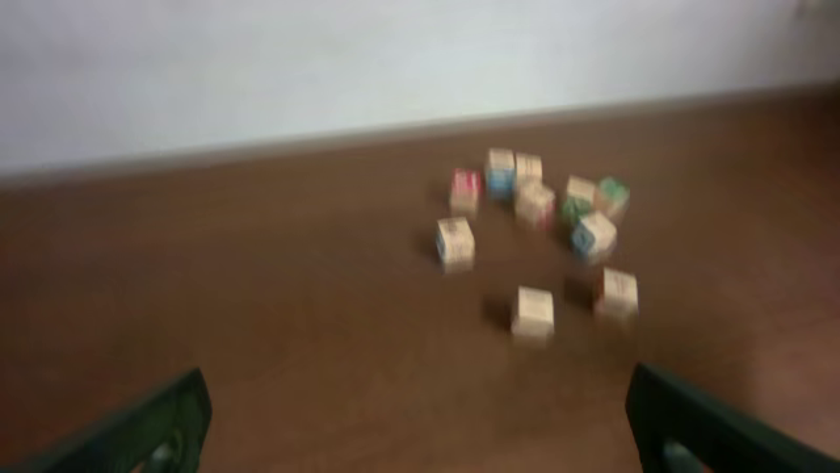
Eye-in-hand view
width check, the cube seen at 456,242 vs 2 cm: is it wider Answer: Yes
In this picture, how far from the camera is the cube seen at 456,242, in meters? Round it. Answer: ~0.42 m
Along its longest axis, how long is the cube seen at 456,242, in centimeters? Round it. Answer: ~5 cm
